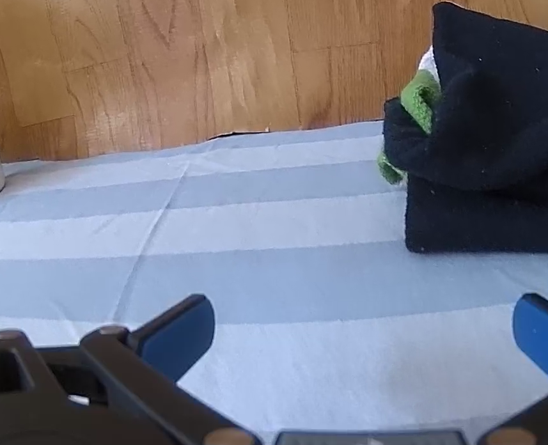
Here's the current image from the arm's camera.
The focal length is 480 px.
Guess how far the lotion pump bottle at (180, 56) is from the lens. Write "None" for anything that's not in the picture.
None
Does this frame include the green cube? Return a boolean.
False
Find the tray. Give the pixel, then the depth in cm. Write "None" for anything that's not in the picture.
None
